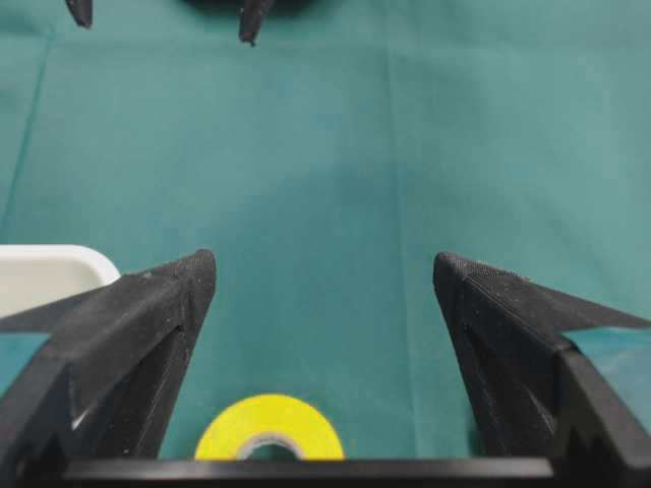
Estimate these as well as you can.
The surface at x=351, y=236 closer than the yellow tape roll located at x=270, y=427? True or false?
false
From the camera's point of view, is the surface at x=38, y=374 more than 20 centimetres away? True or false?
false
